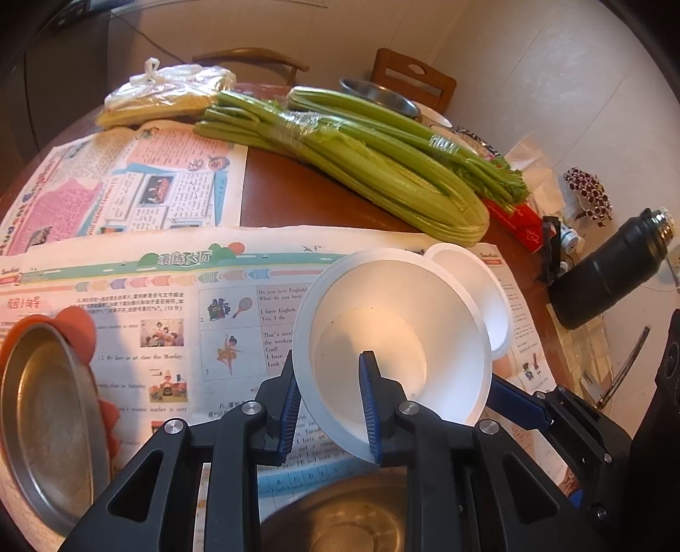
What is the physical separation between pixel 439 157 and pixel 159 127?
39.6 centimetres

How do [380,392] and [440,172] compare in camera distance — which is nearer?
[380,392]

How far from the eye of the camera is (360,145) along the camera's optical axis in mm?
262

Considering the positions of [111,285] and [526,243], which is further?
[526,243]

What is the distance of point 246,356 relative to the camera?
16.8 centimetres

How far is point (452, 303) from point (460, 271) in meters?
0.10

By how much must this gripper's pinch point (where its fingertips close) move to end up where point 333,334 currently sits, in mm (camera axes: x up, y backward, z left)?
(9, -25, 1)

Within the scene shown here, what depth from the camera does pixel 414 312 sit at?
16.3 centimetres

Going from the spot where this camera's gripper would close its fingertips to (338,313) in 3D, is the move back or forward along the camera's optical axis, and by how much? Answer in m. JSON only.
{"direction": "forward", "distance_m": 0.026}

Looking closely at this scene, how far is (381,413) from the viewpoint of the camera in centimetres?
8.0

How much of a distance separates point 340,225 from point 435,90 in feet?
3.87

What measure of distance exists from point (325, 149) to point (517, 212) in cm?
34.0

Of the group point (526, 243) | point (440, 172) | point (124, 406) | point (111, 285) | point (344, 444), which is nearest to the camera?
point (344, 444)

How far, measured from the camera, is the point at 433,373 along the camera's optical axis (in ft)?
0.50

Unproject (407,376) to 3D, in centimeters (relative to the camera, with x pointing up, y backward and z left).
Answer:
(-5.4, -15.6, -4.5)

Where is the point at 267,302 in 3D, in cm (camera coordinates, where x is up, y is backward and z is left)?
(-0.8, -19.2, 5.2)

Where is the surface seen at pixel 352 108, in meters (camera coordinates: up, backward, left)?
(0.285, -0.337, -0.025)

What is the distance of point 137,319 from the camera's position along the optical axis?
0.15m

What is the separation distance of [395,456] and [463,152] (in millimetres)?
374

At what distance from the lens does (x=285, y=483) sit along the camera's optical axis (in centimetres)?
13.2

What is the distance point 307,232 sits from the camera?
241mm

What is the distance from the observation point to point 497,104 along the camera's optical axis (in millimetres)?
706

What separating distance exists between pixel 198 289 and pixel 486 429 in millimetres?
196

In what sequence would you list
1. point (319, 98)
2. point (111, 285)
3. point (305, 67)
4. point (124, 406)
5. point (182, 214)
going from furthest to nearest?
point (305, 67)
point (319, 98)
point (182, 214)
point (111, 285)
point (124, 406)

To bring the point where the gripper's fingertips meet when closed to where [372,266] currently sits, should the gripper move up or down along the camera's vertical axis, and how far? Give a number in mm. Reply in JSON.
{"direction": "up", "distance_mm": 48}

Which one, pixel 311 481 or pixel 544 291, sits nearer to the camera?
pixel 311 481

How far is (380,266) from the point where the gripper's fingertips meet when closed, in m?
0.06
